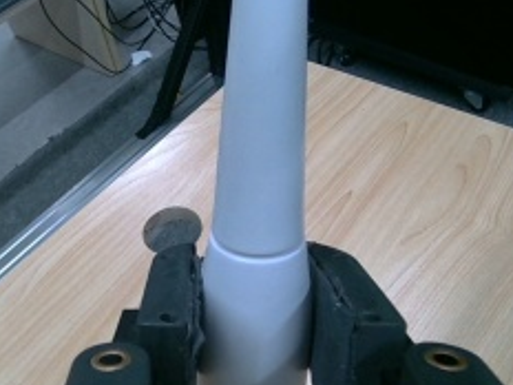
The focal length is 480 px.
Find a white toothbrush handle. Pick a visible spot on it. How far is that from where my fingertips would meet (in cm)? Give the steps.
Where the fingertips would meet: pixel (242, 288), depth ≈ 11.4 cm
White toothbrush handle: pixel (255, 246), depth ≈ 8.6 cm
Ahead = object depth − fingertip depth = 8.6 − 11.4 = -2.8 cm
Right of the fingertips ≈ 0.0 cm
Down from the fingertips ≈ -0.9 cm
Total distance = √(ahead² + right² + down²) = √((-2.8)² + 0.0² + (-0.9)²) = 2.9 cm
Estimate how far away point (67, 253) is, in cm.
39.8
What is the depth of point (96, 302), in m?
0.366
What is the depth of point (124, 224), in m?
0.406
